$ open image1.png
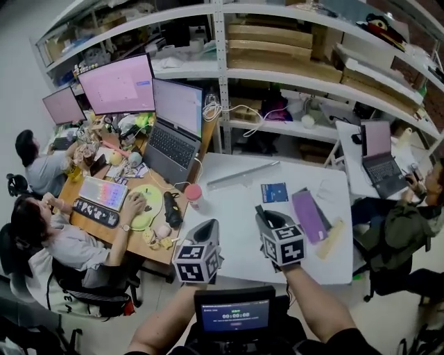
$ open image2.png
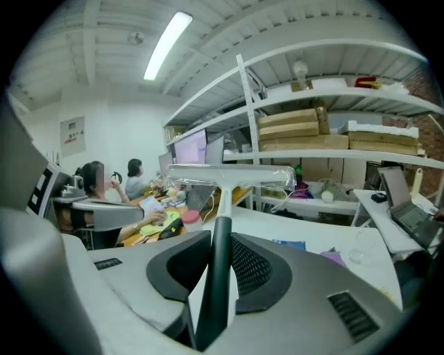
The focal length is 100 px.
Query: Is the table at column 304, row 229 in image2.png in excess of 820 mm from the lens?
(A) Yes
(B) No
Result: B
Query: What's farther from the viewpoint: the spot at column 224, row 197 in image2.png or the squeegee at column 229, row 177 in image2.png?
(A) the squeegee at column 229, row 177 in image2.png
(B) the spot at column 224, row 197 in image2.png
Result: A
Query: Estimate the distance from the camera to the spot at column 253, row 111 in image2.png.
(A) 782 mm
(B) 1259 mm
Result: A
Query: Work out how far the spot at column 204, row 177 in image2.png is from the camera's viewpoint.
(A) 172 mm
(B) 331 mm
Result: A
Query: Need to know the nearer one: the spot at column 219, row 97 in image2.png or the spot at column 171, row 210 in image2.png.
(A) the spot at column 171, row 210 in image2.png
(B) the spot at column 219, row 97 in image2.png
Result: A
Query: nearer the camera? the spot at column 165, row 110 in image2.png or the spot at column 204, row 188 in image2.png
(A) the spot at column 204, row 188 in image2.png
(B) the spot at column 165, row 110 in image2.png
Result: A
